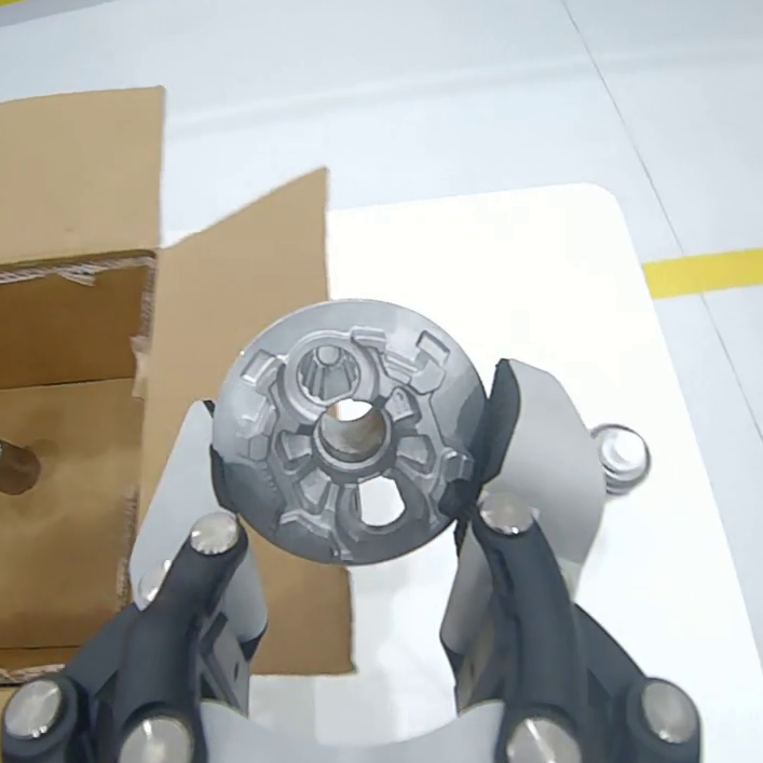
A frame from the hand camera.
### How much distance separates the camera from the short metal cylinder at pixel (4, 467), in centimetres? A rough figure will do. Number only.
39

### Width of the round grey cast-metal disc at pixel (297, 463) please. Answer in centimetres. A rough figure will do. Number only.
5

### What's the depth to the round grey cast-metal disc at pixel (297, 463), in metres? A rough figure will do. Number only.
0.11

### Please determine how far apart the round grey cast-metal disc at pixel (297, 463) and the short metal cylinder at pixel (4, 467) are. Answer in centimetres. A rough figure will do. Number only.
39

